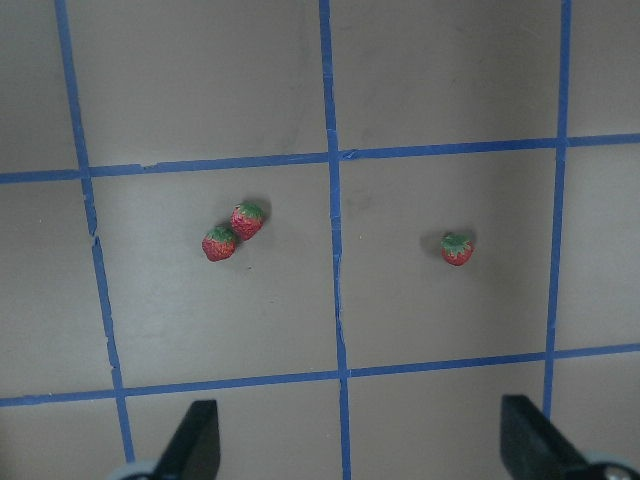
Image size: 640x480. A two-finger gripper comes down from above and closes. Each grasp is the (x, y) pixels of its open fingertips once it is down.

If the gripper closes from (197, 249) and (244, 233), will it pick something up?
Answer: No

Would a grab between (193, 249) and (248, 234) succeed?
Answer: No

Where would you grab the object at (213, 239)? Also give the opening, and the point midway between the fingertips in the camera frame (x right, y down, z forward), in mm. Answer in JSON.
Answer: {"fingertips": [[199, 226], [243, 256]], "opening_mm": 53, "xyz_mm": [-101, 0, 470]}

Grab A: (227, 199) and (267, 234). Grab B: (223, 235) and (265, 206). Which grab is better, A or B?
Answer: A

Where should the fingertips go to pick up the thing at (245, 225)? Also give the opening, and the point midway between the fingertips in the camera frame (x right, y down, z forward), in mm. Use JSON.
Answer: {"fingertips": [[224, 205], [269, 232]], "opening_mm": 52, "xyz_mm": [-75, -23, 468]}

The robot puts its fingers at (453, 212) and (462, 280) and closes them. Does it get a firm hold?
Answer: Yes

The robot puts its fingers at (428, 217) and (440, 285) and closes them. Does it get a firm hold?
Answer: No

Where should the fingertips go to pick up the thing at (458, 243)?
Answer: [[438, 267], [466, 225]]

